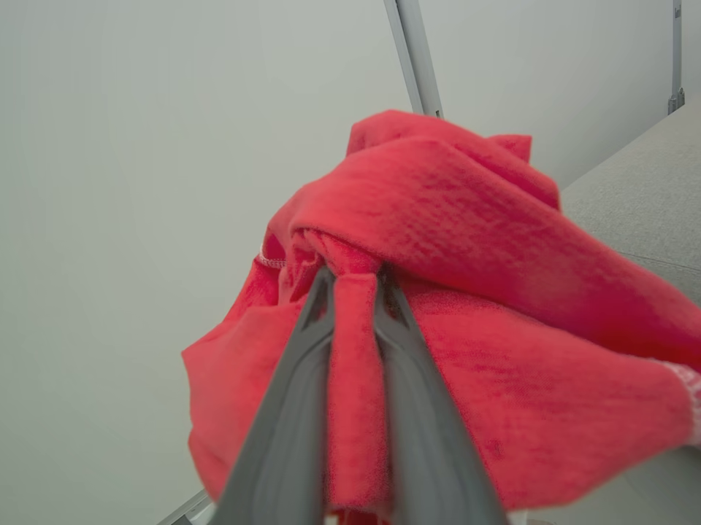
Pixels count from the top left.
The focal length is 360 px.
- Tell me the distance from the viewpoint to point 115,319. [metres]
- Looks like 0.54 m.
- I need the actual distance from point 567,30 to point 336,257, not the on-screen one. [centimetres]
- Around 110 cm, point to point.
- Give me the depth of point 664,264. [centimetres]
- It's roughly 38 cm from the lens.
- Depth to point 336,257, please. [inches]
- Close to 3 in.
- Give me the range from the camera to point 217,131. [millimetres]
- It's about 537 mm away.
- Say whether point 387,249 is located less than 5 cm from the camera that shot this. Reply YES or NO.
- NO
